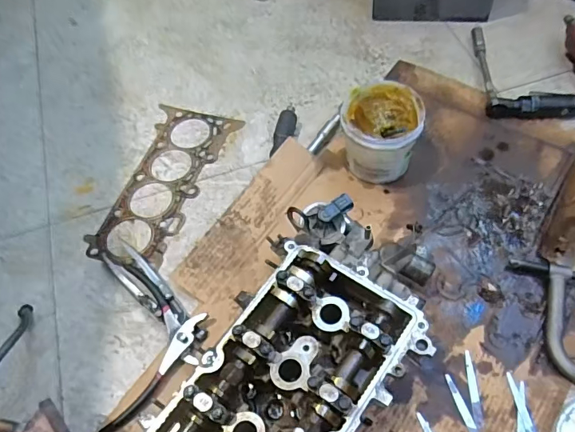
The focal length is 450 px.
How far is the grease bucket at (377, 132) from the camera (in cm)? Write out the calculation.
Edges: (383, 80), (383, 184)
Actual span ~ 16.3 cm
Apparent span = 184 - 80 = 104 px
Distance from the camera = focal length * actual span / apparent span = 450 * 16.3 / 104 = 70.5 cm
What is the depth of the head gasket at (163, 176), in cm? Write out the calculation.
Edges: (203, 113), (116, 262)
Actual span ~ 29.0 cm
Apparent span = sqrt((203 - 116)**2 + (262 - 113)**2) = 173 px
Distance from the camera = focal length * actual span / apparent span = 450 * 29.0 / 173 = 75.4 cm
